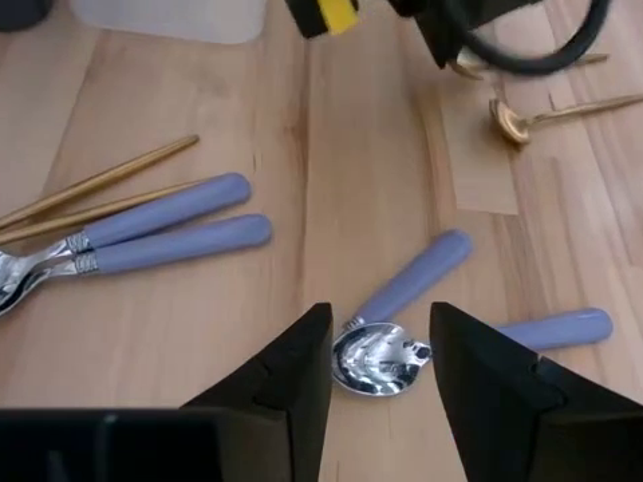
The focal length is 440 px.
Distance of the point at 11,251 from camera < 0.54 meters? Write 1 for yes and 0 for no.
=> 1
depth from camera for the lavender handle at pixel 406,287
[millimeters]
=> ~230 millimeters
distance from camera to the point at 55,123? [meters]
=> ~0.254 meters
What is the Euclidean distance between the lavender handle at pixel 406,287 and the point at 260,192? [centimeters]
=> ~9.8 centimeters
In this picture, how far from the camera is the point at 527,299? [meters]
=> ~0.239 meters
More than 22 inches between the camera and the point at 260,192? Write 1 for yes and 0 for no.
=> 0
